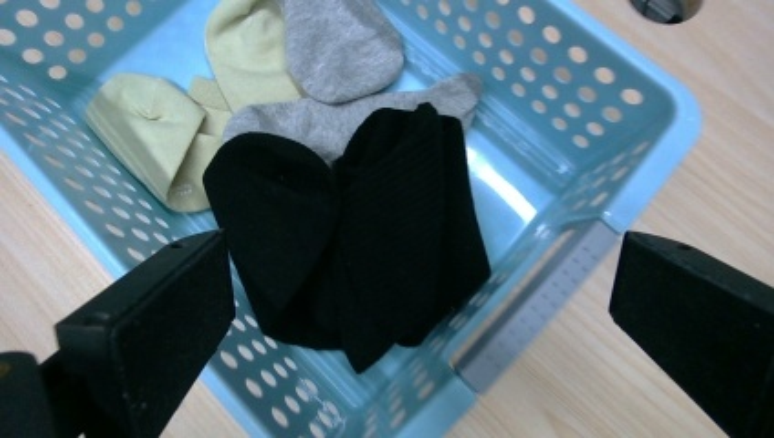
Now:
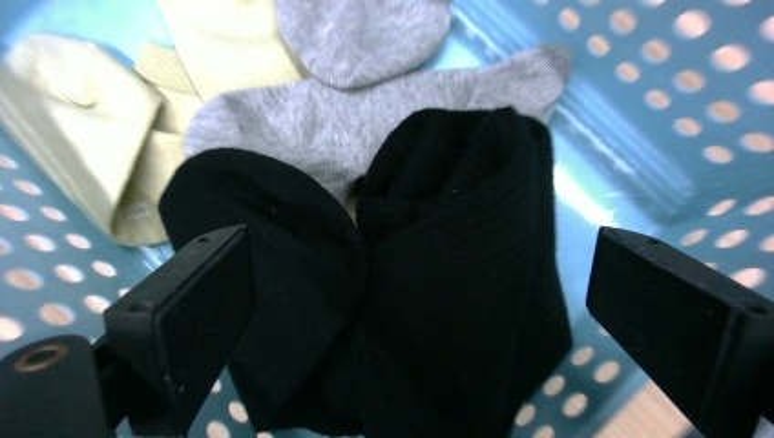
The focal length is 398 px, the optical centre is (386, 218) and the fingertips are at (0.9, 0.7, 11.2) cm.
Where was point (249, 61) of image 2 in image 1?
[266, 87]
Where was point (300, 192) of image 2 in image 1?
[299, 154]
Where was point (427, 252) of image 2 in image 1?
[377, 190]
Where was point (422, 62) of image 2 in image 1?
[384, 87]
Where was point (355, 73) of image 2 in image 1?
[337, 93]
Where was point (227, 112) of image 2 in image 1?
[252, 114]
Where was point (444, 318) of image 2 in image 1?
[389, 232]
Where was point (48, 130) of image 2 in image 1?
[127, 134]
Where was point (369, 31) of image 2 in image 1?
[348, 67]
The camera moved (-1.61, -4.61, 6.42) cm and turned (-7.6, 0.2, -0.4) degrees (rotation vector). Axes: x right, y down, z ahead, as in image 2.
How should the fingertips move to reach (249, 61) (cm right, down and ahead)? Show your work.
In image 1: (266, 87)
Lens distortion: small
Corrected for the turn = (266, 87) rotated by (7.6, -0.2, 0.4) degrees = (259, 24)
Parallax in y = 24 - 61 = -37 px
Pixels from centre = 24 - 218 = -194 px
Depth = (focal length * move down - pixels from centre * move ahead) / parallax = (398 * (-4.61) - (-194) * 6.42) / (-37) = (-1834.78 - (-1245.48)) / (-37) = -589.3 / (-37) = 15.9 cm
Right of the camera = (x - centre x) * depth / focal length = (249 - 386) * 15.9 / 398 = -5.5 cm
Down from the camera = (y - centre y) * depth / focal length = (61 - 218) * 15.9 / 398 = -6.3 cm
From the fingertips = (right, down, depth) - fingertips = (-5.5, -6.3, 15.9) - (0.9, 0.7, 11.2) = (-6.4, -7.0, 4.7) cm
Between the fingers? no
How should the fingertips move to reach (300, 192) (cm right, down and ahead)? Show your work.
In image 1: (299, 154)
Lens distortion: small
Corrected for the turn = (299, 154) rotated by (7.6, -0.2, 0.4) degrees = (295, 98)
Parallax in y = 98 - 192 = -94 px
Pixels from centre = 98 - 218 = -120 px
Depth = (focal length * move down - pixels from centre * move ahead) / parallax = (398 * (-4.61) - (-120) * 6.42) / (-94) = (-1834.78 - (-770.4)) / (-94) = -1064.38 / (-94) = 11.3 cm
Right of the camera = (x - centre x) * depth / focal length = (300 - 386) * 11.3 / 398 = -2.4 cm
Down from the camera = (y - centre y) * depth / focal length = (192 - 218) * 11.3 / 398 = -0.7 cm
From the fingertips = (right, down, depth) - fingertips = (-2.4, -0.7, 11.3) - (0.9, 0.7, 11.2) = (-3.3, -1.4, 0.1) cm
Between the fingers? maybe
